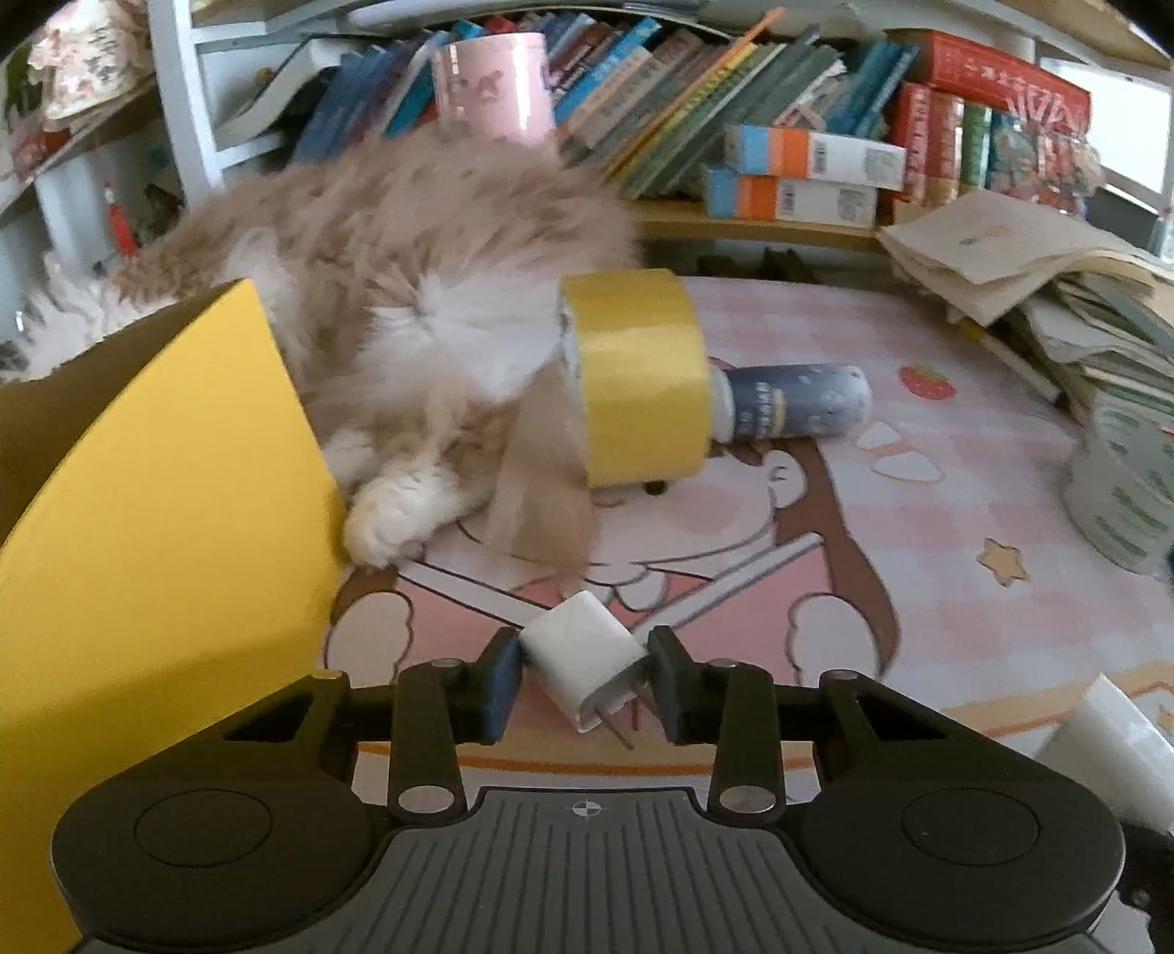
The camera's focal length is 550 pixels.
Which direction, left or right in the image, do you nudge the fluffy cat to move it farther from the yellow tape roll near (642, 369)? Left
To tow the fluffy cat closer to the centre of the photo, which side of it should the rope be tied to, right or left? Right
